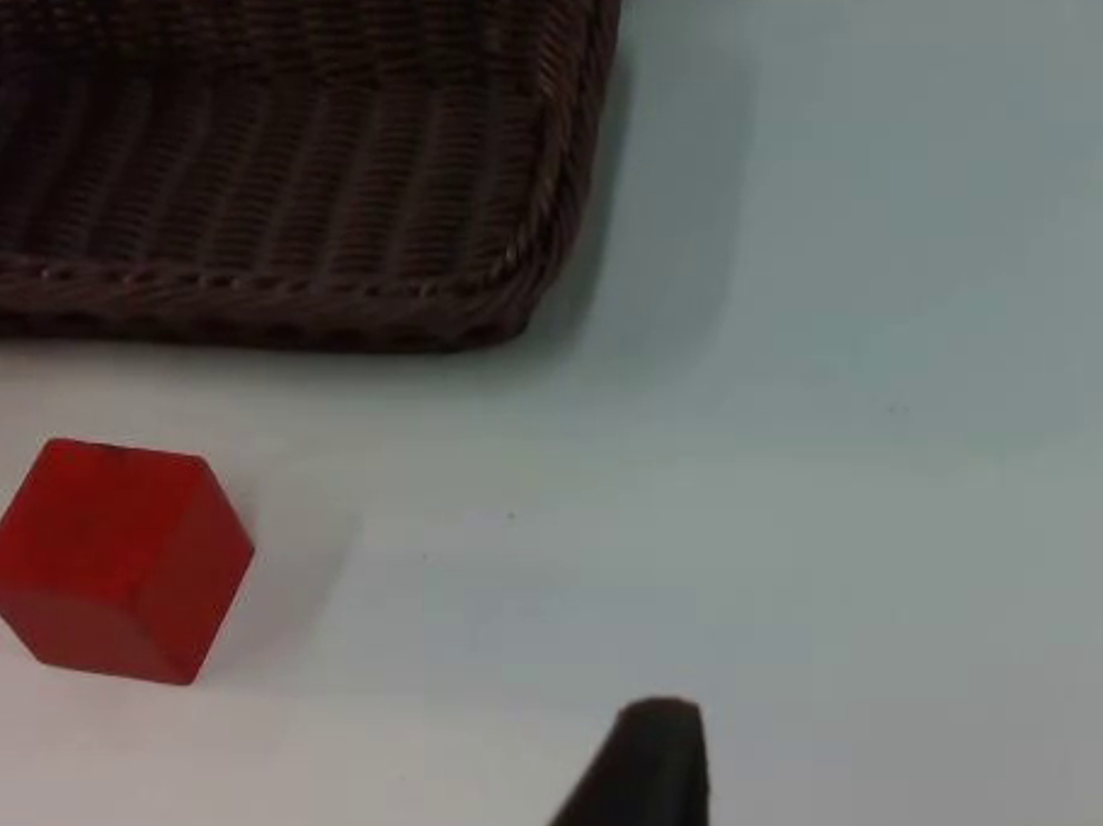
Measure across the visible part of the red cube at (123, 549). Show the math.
True size ≈ 6.6 cm
Endpoints: (106, 675), (138, 449)
Size in pixels = sqrt((138 - 106)^2 + (675 - 449)^2) = 228 px
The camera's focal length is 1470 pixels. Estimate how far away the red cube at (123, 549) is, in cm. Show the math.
Distance = focal length * true size / size in pixels = 1470 * 6.6 / 228 = 42.6 cm
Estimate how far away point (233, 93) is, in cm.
58.1
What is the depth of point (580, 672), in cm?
43.1
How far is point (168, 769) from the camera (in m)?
0.42
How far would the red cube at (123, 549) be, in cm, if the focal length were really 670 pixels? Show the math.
Distance = focal length * true size / size in pixels = 670 * 6.6 / 228 = 19.4 cm
